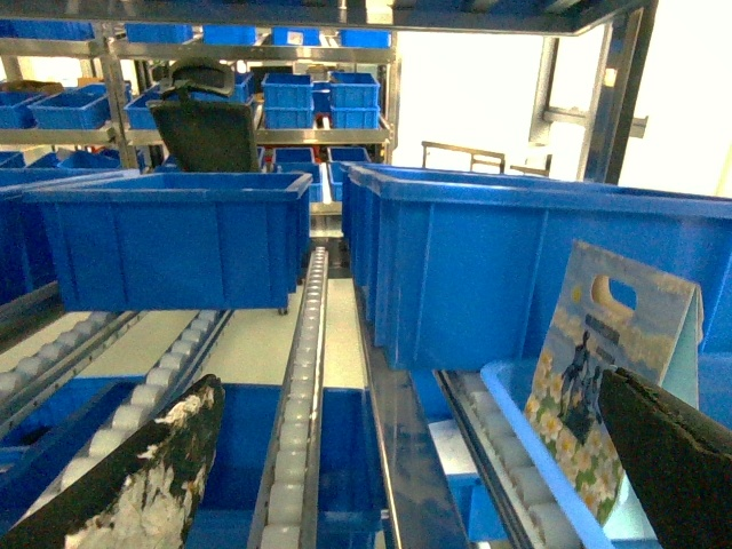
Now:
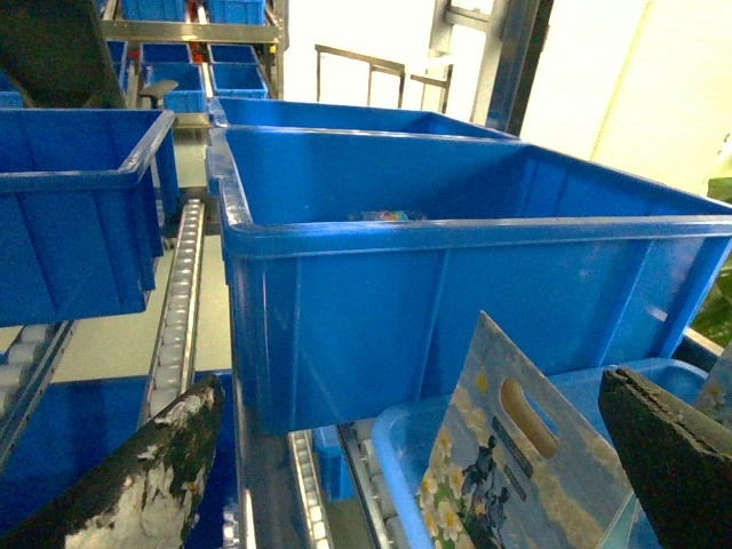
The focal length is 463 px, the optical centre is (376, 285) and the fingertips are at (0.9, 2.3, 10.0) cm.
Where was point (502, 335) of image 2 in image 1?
[591, 248]
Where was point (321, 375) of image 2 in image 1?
[442, 313]
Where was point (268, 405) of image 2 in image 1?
[396, 330]
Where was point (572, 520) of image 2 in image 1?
[650, 350]
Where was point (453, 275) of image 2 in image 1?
[551, 234]
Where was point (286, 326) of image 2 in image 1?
[417, 258]
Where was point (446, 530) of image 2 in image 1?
[548, 434]
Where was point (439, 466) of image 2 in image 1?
[541, 383]
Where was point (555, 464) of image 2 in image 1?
[636, 317]
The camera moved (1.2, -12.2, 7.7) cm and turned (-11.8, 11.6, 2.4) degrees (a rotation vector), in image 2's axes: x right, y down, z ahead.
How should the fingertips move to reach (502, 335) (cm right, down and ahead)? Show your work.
Match in image 1: (591, 248)
Lens distortion: small
Corrected for the turn = (591, 248) rotated by (11.8, -11.6, -2.4) degrees = (488, 148)
Disparity in y = 148 - 335 = -187 px
Pixels from centre = 148 - 285 = -137 px
Depth = (focal length * move down - pixels from centre * move ahead) / disparity = (463 * (-12.2) - (-137) * 7.7) / (-187) = (-5648.6 - (-1054.9)) / (-187) = -4593.7 / (-187) = 24.6 cm
Right of the camera = (x - centre x) * depth / focal length = (502 - 376) * 24.6 / 463 = 6.7 cm
Down from the camera = (y - centre y) * depth / focal length = (335 - 285) * 24.6 / 463 = 2.7 cm
Offset = (right, down, depth) - fingertips = (6.7, 2.7, 24.6) - (0.9, 2.3, 10.0) = (5.8, 0.4, 14.6) cm
Between the fingers? no
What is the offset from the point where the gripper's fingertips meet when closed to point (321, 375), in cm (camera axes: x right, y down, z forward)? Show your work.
Match in image 1: (442, 313)
Lens distortion: small
Corrected for the turn = (442, 313) rotated by (11.8, -11.6, -2.4) degrees = (347, 216)
Disparity in y = 216 - 375 = -159 px
Pixels from centre = 216 - 285 = -69 px
Depth = (focal length * move down - pixels from centre * move ahead) / disparity = (463 * (-12.2) - (-69) * 7.7) / (-159) = (-5648.6 - (-531.3)) / (-159) = -5117.3 / (-159) = 32.2 cm
Right of the camera = (x - centre x) * depth / focal length = (321 - 376) * 32.2 / 463 = -3.8 cm
Down from the camera = (y - centre y) * depth / focal length = (375 - 285) * 32.2 / 463 = 6.3 cm
Offset = (right, down, depth) - fingertips = (-3.8, 6.3, 32.2) - (0.9, 2.3, 10.0) = (-4.7, 4.0, 22.2) cm
Between the fingers? no
